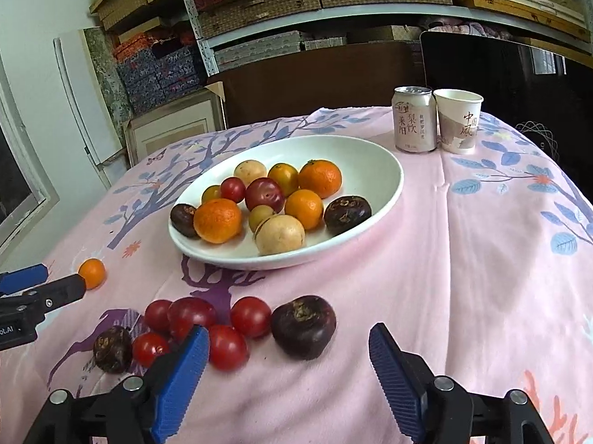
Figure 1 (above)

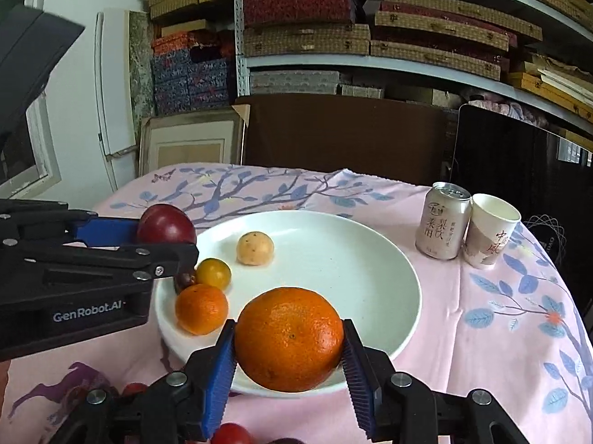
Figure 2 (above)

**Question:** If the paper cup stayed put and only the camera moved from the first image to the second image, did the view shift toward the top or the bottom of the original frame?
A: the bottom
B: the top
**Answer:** B

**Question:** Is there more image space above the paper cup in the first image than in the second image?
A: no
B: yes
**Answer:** A

